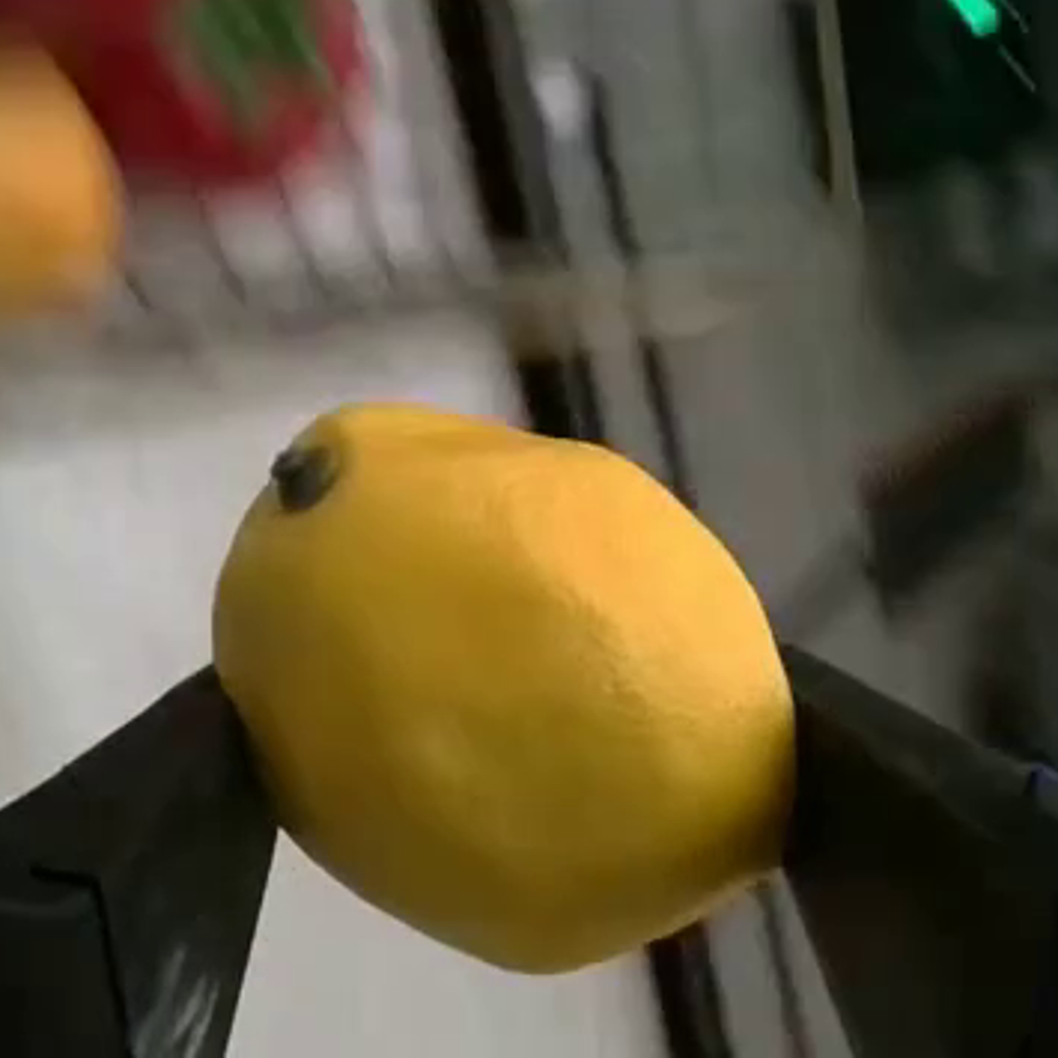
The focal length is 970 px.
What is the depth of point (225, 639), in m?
0.09
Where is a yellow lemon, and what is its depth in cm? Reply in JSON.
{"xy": [499, 716], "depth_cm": 7.7}
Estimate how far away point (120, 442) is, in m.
0.26
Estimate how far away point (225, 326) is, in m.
0.28
